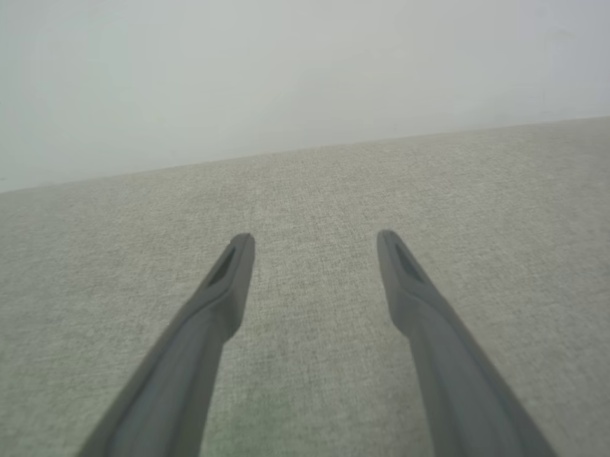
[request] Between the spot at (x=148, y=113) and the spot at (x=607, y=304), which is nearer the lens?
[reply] The spot at (x=607, y=304)
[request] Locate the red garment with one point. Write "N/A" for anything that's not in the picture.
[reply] N/A
